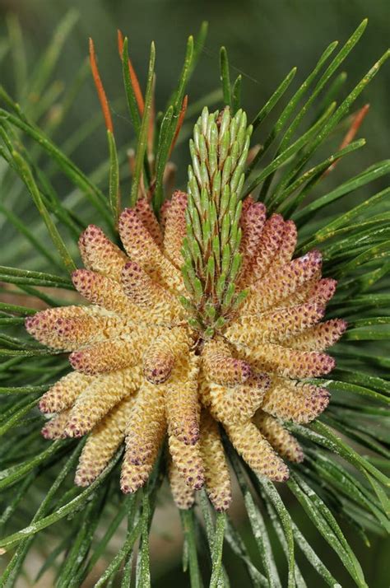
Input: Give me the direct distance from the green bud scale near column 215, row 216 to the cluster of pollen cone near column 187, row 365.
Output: Approximately 2.9 centimeters.
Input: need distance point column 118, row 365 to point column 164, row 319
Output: Approximately 1.4 centimeters.
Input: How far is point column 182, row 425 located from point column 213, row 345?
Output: Approximately 1.9 centimeters.
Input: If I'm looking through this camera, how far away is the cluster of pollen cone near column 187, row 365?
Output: Approximately 20.6 centimeters.
